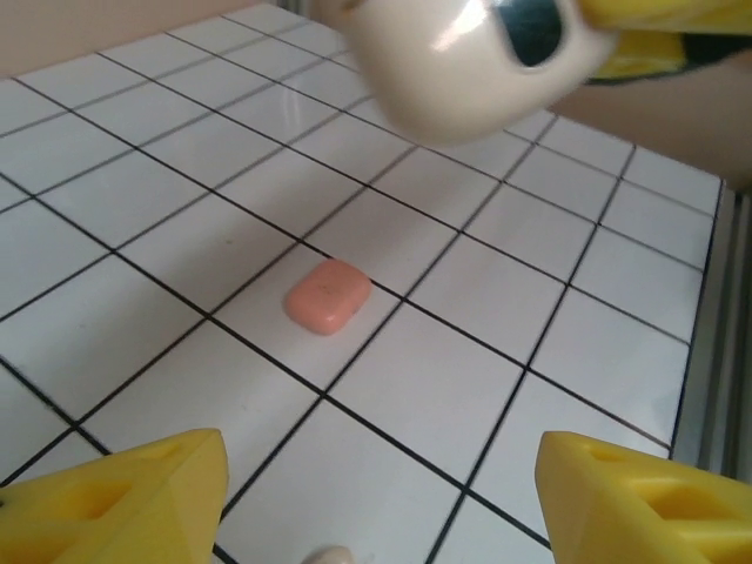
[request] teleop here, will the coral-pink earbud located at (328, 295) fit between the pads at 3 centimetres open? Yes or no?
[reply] No.
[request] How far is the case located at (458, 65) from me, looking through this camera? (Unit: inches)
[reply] 3.0 inches.
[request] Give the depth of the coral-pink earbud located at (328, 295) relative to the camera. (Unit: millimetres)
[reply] 319 millimetres.
